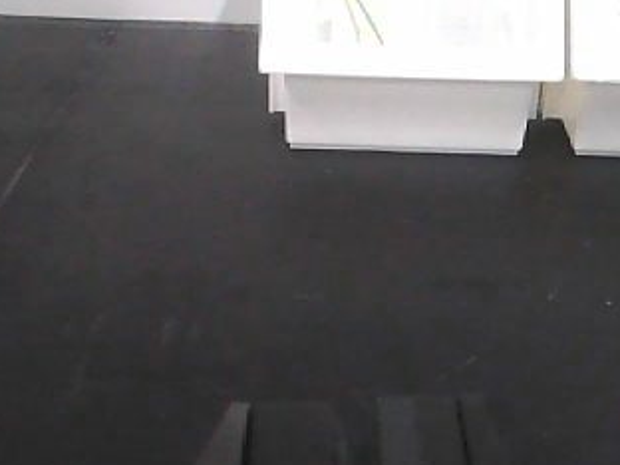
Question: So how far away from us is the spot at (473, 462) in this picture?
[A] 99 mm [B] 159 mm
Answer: [A]

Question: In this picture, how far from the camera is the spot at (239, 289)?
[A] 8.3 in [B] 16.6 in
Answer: [B]

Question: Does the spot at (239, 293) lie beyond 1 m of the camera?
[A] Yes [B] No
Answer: [B]

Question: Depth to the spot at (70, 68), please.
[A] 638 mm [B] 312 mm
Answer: [A]

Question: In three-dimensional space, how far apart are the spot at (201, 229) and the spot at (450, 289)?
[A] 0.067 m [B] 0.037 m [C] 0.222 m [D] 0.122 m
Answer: [D]

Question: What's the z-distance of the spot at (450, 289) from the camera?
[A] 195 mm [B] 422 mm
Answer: [B]

